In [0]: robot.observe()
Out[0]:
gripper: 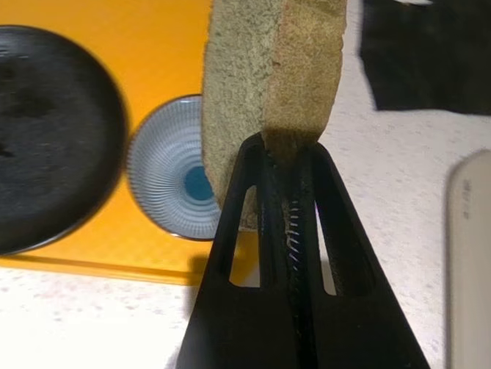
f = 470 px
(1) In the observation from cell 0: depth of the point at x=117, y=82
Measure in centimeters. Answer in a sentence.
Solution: From the lens, the point at x=117, y=82 is about 42.9 centimeters away.
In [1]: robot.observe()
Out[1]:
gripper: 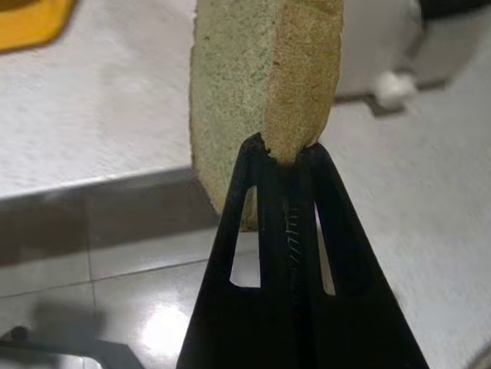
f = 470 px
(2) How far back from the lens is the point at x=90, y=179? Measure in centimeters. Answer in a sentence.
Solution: The camera sees the point at x=90, y=179 at a depth of 35.9 centimeters.
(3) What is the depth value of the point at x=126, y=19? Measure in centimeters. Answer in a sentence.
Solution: From the viewpoint of this photo, the point at x=126, y=19 is 39.3 centimeters away.
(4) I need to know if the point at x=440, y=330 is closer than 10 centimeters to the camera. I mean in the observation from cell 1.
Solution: no
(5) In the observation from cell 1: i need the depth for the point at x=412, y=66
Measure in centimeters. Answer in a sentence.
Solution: The point at x=412, y=66 appears at a camera distance of 30.8 centimeters.
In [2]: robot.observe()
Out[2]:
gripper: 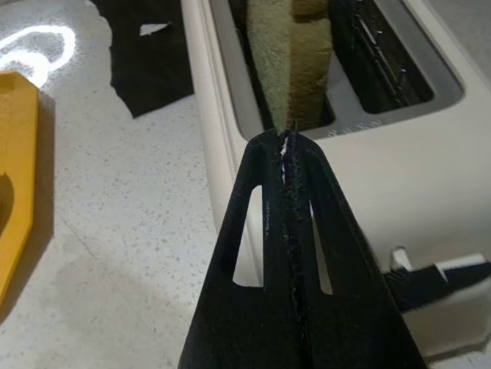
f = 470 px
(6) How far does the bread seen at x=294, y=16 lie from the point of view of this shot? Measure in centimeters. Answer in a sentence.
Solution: The bread seen at x=294, y=16 has a depth from the camera of 18.3 centimeters.
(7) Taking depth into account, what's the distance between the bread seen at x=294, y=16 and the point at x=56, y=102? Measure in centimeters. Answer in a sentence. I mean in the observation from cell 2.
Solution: The distance of the bread seen at x=294, y=16 from the point at x=56, y=102 is about 35.7 centimeters.
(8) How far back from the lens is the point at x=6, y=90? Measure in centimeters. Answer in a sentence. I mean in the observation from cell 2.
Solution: The distance from the camera to the point at x=6, y=90 is 49.5 centimeters.
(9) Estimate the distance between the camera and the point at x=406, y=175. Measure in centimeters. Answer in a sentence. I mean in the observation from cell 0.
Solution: The point at x=406, y=175 sits 44.4 centimeters from the camera.
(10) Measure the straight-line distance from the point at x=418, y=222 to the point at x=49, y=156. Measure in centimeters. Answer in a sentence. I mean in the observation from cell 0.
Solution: Measured point to point, the point at x=418, y=222 and the point at x=49, y=156 are 32.8 centimeters apart.
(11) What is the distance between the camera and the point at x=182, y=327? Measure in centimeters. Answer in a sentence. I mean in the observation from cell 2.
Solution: The estimated depth of the point at x=182, y=327 from the camera is 30.9 centimeters.
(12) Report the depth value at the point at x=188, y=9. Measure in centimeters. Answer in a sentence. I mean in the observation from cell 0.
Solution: Seen from the camera, the point at x=188, y=9 lies at a depth of 45.7 centimeters.
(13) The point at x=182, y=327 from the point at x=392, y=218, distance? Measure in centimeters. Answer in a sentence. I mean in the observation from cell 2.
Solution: A string stretched from the point at x=182, y=327 to the point at x=392, y=218 would measure 18.9 centimeters.
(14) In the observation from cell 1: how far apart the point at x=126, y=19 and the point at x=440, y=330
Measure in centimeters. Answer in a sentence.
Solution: Between the point at x=126, y=19 and the point at x=440, y=330, the distance is 34.2 centimeters.
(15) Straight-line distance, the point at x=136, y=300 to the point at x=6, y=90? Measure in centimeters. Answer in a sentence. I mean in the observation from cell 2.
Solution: Measured in 3D, the distance from the point at x=136, y=300 to the point at x=6, y=90 is 30.5 centimeters.
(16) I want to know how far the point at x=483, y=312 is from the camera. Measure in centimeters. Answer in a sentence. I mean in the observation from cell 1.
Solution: The z-distance from the camera to the point at x=483, y=312 is 34.6 centimeters.
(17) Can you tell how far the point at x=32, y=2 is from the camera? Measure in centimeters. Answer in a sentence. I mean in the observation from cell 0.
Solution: Relative to the camera, the point at x=32, y=2 sits at a depth of 43.6 centimeters.
